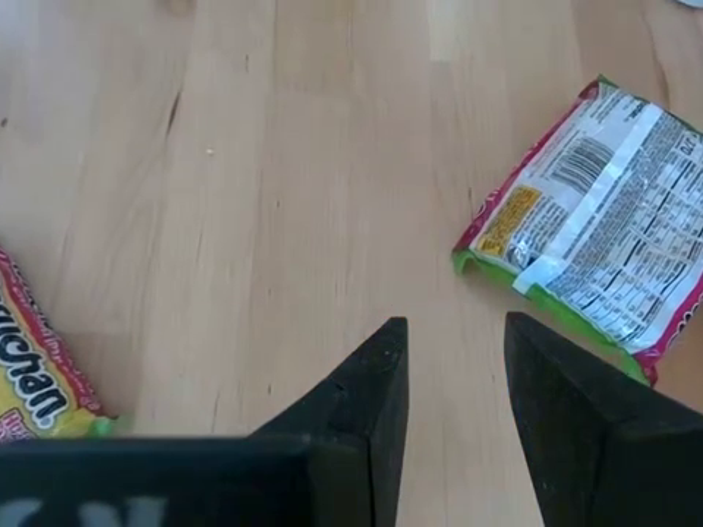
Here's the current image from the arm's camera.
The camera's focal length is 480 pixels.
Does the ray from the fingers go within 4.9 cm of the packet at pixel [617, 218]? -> no
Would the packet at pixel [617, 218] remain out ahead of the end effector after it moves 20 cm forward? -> no
